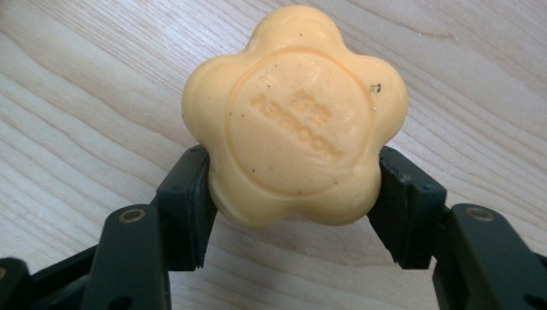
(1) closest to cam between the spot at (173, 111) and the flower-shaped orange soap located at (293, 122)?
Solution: The flower-shaped orange soap located at (293, 122)
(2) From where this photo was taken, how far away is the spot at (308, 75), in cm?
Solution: 6.5 cm
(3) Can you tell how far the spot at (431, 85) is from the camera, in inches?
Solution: 5.1 in
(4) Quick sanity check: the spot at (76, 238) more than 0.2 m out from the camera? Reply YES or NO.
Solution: NO
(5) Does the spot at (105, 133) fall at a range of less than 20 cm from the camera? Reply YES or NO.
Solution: YES
